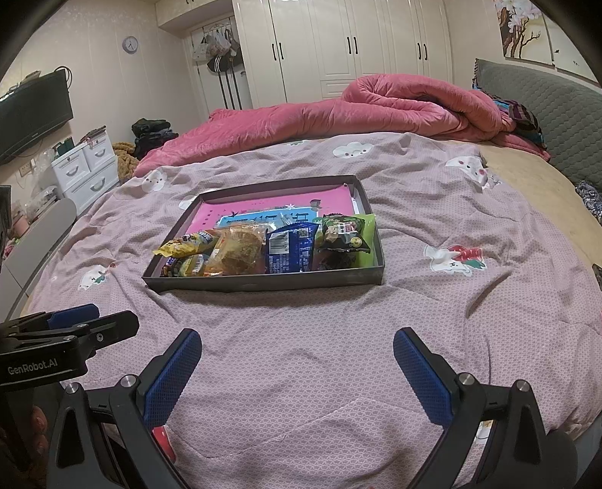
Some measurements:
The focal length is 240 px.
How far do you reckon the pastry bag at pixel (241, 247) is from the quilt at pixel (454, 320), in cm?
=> Around 23.4 cm
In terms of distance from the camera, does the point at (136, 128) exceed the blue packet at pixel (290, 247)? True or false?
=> True
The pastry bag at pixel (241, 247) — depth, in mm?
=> Around 251 mm
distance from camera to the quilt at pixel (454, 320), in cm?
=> Around 18.1 cm
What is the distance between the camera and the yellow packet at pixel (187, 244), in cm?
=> Around 28.7 cm
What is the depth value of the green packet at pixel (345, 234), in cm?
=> Around 23.3 cm
